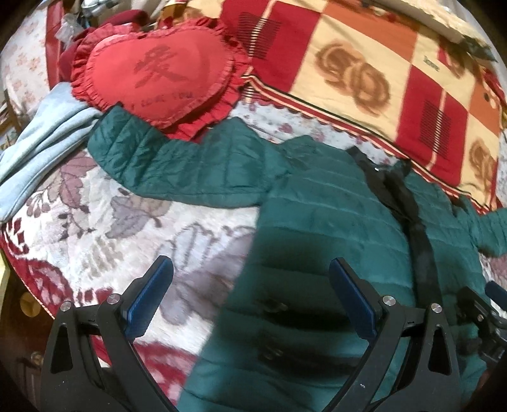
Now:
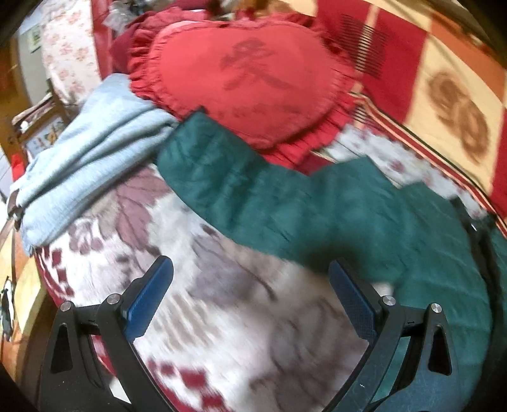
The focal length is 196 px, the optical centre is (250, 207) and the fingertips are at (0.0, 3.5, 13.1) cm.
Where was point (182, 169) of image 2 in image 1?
[103, 147]
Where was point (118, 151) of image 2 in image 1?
[61, 140]
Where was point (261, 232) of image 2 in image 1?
[156, 184]
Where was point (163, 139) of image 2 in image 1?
[92, 129]
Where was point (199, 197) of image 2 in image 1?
[115, 166]
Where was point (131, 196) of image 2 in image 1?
[70, 171]
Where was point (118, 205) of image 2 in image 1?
[61, 178]
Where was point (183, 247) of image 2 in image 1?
[105, 205]
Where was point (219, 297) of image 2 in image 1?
[124, 232]
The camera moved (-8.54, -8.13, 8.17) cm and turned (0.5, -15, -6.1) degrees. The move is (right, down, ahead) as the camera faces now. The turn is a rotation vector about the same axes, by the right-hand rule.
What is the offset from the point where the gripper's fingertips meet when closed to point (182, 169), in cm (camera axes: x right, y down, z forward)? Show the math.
Match in image 1: (103, 147)
Lens distortion: too large to triangulate
Depth by eye: about 25.5 cm
Right of the camera: about -9.4 cm
Down from the camera: about -5.3 cm
Offset = (right, down, depth) - fingertips = (-9.4, -5.3, 25.5) - (0.0, 3.5, 13.1) = (-9.4, -8.8, 12.4) cm
If I closed now, would that point be between the fingertips? no
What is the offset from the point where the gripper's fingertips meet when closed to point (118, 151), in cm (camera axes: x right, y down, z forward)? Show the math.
Match in image 1: (61, 140)
Lens distortion: too large to triangulate
Depth by eye: about 23.4 cm
Right of the camera: about -19.7 cm
Down from the camera: about -8.3 cm
Offset = (right, down, depth) - fingertips = (-19.7, -8.3, 23.4) - (0.0, 3.5, 13.1) = (-19.7, -11.8, 10.3) cm
If I closed now, would that point be between the fingertips? no
